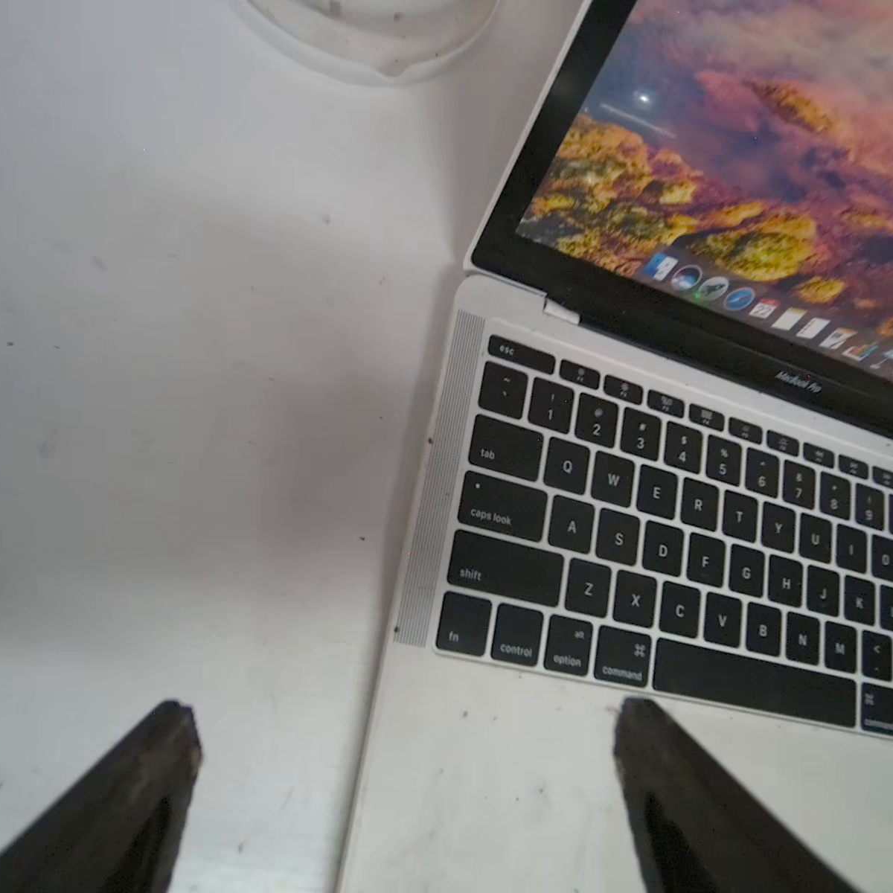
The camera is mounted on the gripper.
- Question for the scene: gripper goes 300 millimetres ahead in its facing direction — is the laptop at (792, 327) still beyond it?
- no
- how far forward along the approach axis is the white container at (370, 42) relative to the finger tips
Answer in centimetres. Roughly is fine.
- 15 centimetres
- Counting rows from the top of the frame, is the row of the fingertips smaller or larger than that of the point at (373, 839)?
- smaller
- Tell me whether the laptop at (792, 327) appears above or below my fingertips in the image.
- above
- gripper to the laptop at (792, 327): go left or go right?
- right
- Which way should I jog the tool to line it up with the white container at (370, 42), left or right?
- left
